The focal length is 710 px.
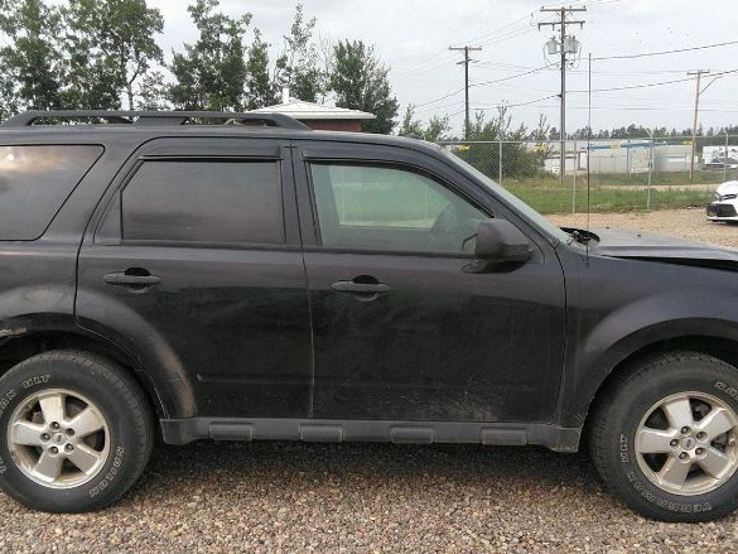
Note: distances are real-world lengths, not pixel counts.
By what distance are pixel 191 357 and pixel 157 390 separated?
0.23 meters

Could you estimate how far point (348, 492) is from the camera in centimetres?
364

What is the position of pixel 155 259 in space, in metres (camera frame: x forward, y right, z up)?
(3.28, -1.00, 0.08)

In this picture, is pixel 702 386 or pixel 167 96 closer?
pixel 702 386

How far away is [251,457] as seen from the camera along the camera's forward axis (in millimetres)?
4068

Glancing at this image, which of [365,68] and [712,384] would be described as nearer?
[712,384]

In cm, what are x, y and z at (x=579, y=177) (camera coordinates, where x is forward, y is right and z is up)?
(2521, 738, 349)

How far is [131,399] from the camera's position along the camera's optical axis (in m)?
3.31

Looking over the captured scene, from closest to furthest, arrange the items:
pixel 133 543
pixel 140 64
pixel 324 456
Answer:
pixel 133 543 < pixel 324 456 < pixel 140 64

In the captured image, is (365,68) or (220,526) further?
(365,68)

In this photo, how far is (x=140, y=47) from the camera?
37.5m

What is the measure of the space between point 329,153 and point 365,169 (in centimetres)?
19

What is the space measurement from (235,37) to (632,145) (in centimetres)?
2317

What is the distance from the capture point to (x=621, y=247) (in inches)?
140

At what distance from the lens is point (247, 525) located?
3.29m

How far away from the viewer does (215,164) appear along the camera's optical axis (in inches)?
135

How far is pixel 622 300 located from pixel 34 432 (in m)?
2.82

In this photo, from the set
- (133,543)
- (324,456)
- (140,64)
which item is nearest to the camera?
(133,543)

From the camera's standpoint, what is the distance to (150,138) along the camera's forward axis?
11.3ft

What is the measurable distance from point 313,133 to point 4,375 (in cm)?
189

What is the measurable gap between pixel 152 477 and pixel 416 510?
1.45 metres

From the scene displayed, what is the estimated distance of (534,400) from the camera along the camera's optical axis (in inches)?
131

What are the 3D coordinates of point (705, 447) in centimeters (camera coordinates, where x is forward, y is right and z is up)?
(329, 155, -78)
